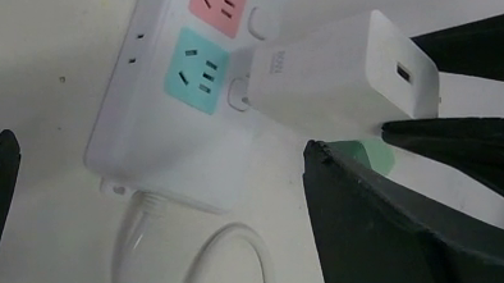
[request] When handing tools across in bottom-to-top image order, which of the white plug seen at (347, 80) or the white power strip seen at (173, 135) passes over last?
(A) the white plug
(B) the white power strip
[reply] A
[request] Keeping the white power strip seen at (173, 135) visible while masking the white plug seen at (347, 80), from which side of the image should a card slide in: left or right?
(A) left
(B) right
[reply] B
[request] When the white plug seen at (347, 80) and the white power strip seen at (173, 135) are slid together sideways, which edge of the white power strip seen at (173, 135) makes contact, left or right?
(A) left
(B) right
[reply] B
